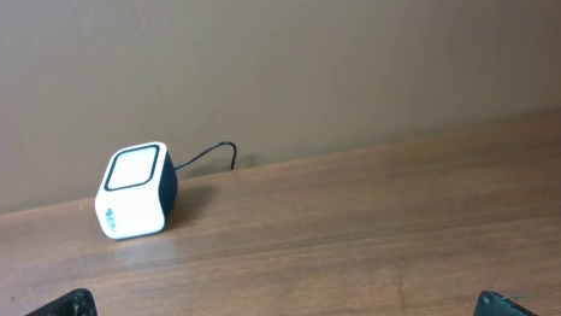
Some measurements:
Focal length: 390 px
Which is nearer in depth, pixel (429, 0) or pixel (47, 292)?
(A) pixel (429, 0) (B) pixel (47, 292)
Answer: B
What's the distance between pixel (505, 42) and pixel (142, 53)?
(A) 0.332 m (B) 0.539 m
Answer: B
i need the depth for pixel (505, 42)
(A) 0.565 m (B) 1.074 m
Answer: A
Let me know the depth of pixel (468, 29).
(A) 0.910 m (B) 0.561 m
Answer: B
distance camera pixel (142, 53)
(A) 0.599 m (B) 0.331 m
Answer: A
what's the real distance pixel (23, 75) to pixel (468, 29)
(A) 0.686 m (B) 0.335 m
Answer: A
